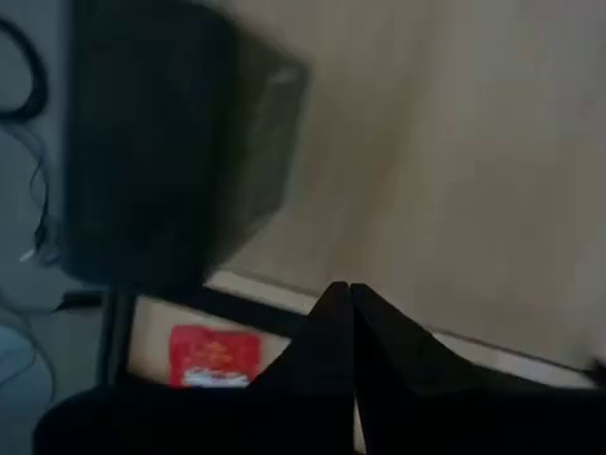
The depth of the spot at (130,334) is 36 cm.
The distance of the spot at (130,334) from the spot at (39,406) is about 149 cm.
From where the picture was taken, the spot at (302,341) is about 7 cm away.
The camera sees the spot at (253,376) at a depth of 35 cm.
